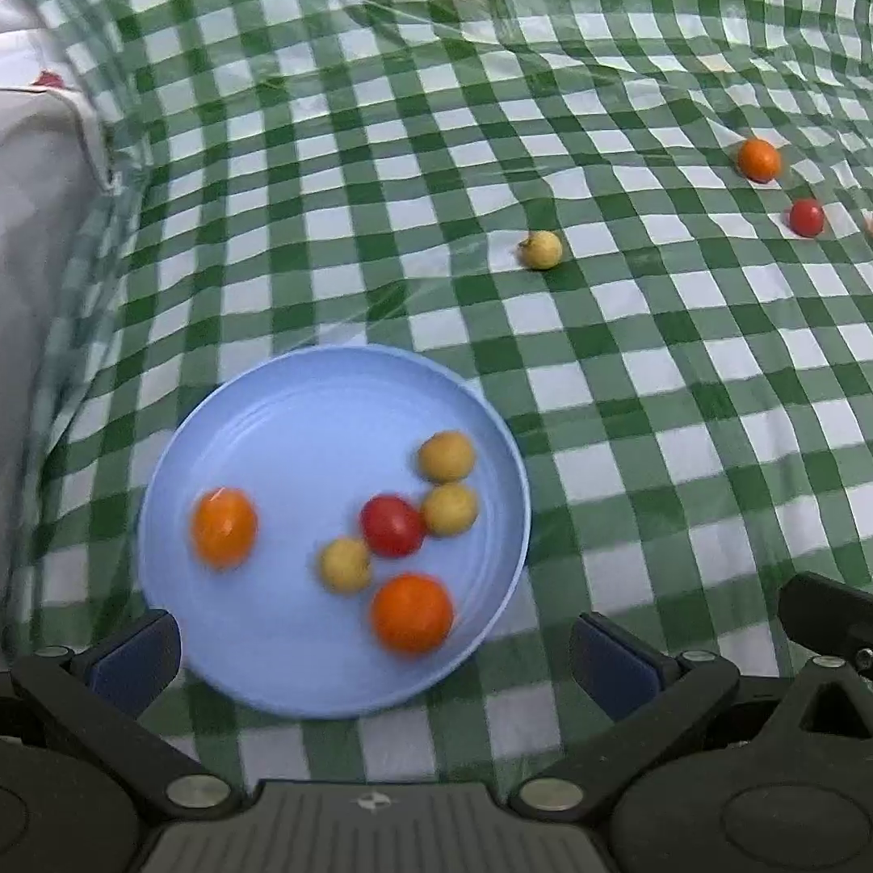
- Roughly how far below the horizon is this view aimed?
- 62 degrees
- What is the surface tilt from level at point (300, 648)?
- 5 degrees
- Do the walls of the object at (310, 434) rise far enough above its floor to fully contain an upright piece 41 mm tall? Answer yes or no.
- No
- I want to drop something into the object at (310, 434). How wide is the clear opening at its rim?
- 186 mm
